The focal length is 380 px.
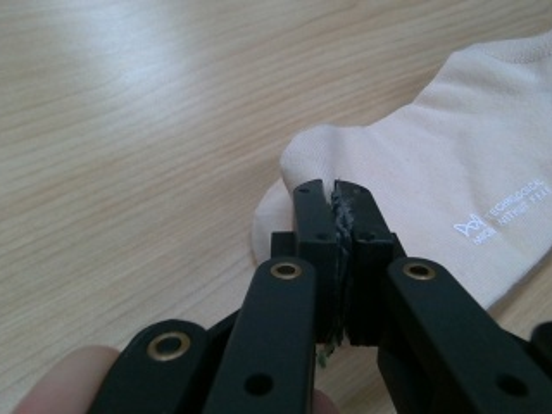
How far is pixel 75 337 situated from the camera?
0.12 m

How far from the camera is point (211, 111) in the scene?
18.0 cm

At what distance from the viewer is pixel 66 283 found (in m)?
0.13

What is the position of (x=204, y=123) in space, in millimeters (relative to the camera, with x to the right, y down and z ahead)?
(-33, -39, 175)

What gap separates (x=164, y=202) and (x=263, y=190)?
40mm

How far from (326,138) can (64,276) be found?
0.10 metres

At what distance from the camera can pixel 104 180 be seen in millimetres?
155

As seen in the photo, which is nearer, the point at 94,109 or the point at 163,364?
the point at 163,364

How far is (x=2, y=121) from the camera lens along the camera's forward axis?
16.8 centimetres

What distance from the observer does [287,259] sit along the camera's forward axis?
7.9cm

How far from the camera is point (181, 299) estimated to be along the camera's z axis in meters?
0.13

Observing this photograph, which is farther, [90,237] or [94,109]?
[94,109]

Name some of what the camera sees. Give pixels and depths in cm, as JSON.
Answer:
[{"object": "sock", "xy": [485, 147], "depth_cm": 16.0}]

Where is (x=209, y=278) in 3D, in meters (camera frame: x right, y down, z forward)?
(-0.024, 0.026, 0.135)

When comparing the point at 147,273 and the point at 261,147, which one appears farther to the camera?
the point at 261,147

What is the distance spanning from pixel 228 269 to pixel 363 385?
0.196ft

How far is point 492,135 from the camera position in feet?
0.53

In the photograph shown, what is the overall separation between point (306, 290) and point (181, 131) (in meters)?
0.12
